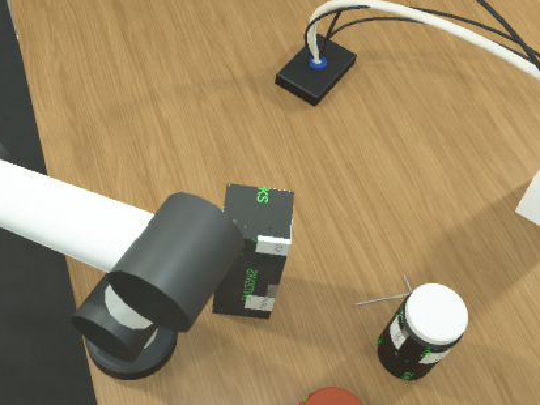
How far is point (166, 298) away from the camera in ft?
1.714

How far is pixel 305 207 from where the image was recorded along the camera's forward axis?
3.091 ft

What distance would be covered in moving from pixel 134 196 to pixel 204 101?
0.682ft

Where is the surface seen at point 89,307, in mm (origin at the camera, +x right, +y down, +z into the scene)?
(-190, 111, 687)

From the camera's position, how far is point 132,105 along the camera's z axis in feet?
3.308

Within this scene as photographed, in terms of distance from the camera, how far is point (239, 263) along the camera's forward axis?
718mm

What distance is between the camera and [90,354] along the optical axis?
76.0cm

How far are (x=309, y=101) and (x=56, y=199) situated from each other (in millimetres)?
532

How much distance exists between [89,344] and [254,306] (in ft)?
0.655

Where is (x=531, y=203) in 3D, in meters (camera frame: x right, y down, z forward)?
(0.382, 0.001, 0.947)

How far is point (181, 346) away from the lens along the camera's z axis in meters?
0.809

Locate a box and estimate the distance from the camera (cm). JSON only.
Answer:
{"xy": [259, 252], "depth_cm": 69.4}

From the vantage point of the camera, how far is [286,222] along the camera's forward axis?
0.688 m

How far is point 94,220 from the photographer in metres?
0.583
